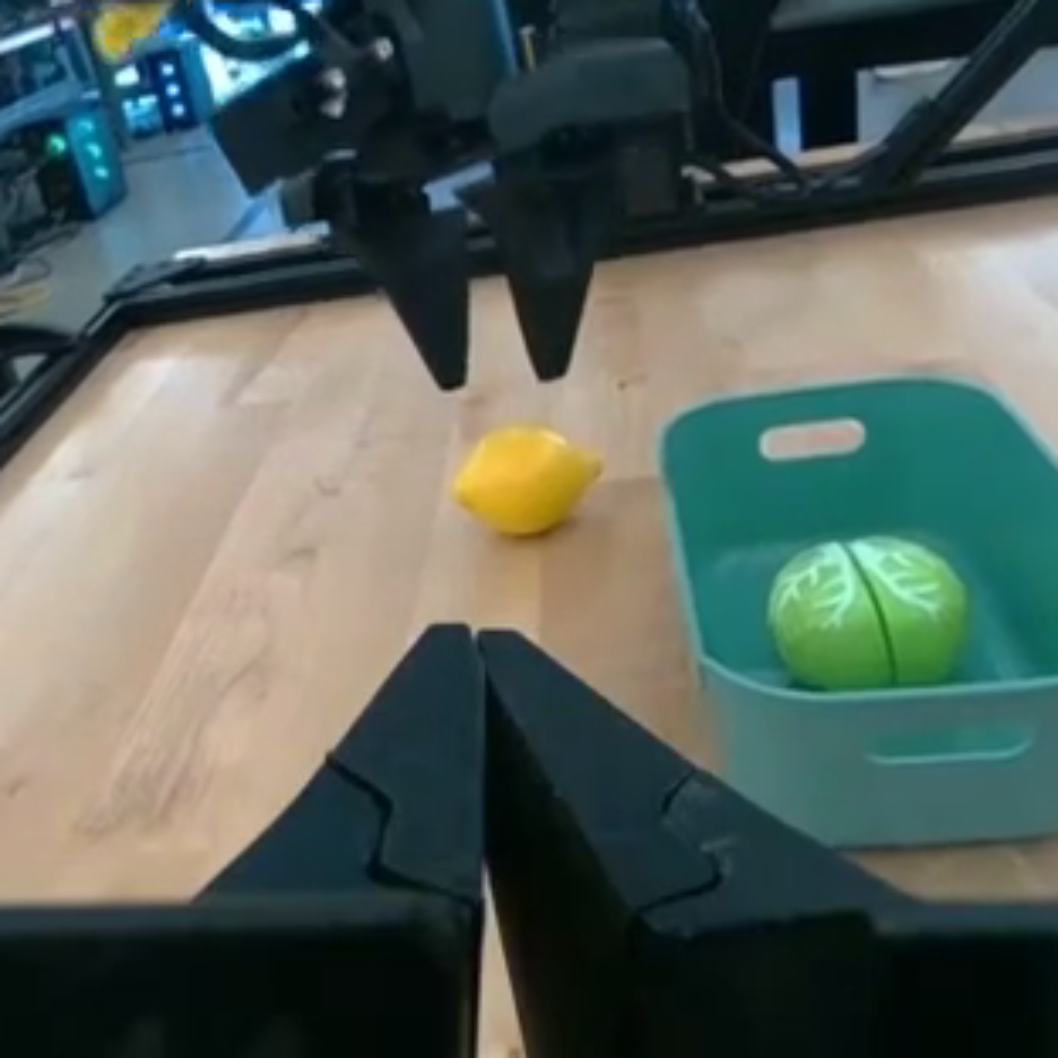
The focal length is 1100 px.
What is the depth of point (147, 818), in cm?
33.6
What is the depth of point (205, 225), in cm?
403.5
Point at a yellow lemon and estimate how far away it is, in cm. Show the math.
Position in the image: (523, 479)
Edges: (476, 445), (572, 509)
Span in pixels = sqrt((572 - 476)^2 + (509 - 445)^2) = 115 px
Actual span ≈ 4.4 cm
Distance = focal length * actual span / span in pixels = 1100 * 4.4 / 115 = 42.1 cm
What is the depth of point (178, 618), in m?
0.43
